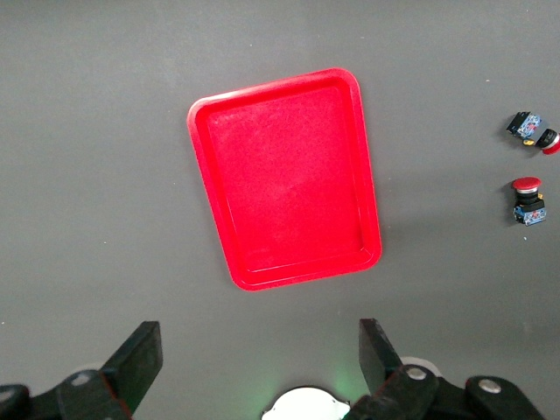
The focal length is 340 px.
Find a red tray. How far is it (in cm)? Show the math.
Location: (281, 144)
Edges: (268, 83), (311, 279)
Size in pixels = sqrt((311 - 268)**2 + (279 - 83)**2) = 201 px
Real size ~ 32.9 cm
Distance = focal length * real size / size in pixels = 340 * 32.9 / 201 = 55.7 cm
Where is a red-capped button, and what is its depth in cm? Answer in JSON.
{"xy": [529, 183], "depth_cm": 55.0}
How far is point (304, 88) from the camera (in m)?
0.513
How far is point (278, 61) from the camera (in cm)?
51.3
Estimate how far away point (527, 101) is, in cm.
53.0
